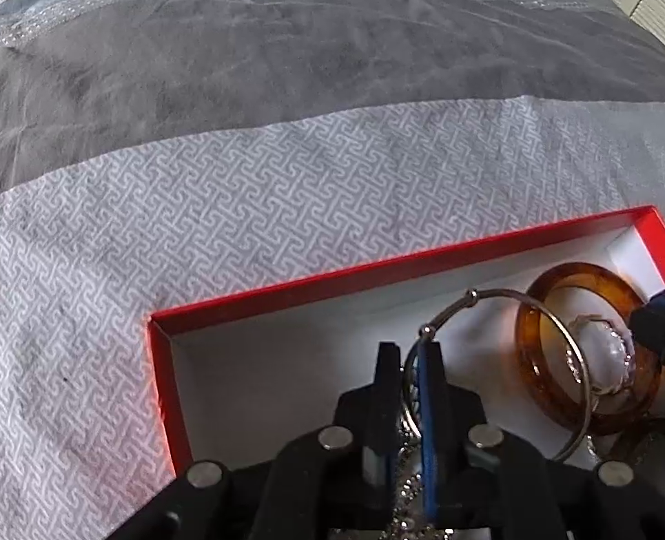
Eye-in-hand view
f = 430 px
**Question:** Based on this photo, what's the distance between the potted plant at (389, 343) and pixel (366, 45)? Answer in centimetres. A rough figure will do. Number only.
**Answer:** no potted plant in view

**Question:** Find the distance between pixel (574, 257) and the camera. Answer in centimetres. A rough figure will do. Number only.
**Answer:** 17

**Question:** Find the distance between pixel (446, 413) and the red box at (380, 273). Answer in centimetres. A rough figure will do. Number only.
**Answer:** 5

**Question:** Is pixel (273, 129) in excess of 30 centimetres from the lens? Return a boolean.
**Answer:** false

